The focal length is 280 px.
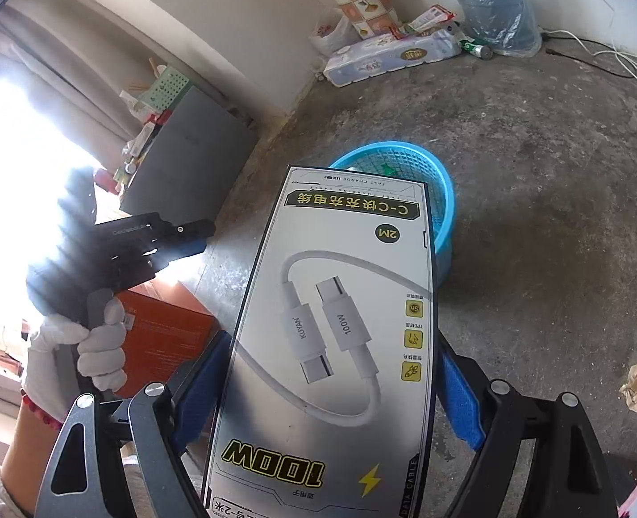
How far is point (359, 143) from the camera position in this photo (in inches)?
30.04

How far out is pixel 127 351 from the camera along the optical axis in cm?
66.2

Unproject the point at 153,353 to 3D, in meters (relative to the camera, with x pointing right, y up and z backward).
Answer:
(-0.529, -0.301, -0.729)

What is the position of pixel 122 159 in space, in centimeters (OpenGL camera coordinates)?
(-89.1, 45.2, -95.8)

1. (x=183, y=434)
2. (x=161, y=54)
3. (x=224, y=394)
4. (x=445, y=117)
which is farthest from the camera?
(x=161, y=54)

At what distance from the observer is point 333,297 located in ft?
0.345

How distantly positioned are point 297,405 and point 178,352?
0.886 m

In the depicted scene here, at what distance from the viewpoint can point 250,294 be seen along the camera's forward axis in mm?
110

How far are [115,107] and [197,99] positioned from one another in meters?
0.443

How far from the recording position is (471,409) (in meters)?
0.065

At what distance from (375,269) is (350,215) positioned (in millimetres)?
30

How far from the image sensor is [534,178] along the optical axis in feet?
1.397

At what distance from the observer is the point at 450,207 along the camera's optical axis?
306mm

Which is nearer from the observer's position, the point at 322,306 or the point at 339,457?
the point at 339,457

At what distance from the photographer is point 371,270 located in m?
0.110

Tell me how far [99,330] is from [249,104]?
3.877ft

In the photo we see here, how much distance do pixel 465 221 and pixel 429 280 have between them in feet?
1.553

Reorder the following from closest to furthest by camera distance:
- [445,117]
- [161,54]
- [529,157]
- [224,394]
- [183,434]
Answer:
[183,434] → [224,394] → [529,157] → [445,117] → [161,54]

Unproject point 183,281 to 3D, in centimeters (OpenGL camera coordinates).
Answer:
(-59.5, -10.0, -110.9)

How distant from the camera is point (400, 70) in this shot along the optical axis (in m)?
0.783

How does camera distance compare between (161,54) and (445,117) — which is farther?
(161,54)

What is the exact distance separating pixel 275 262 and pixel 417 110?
770 millimetres

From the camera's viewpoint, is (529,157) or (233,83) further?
(233,83)
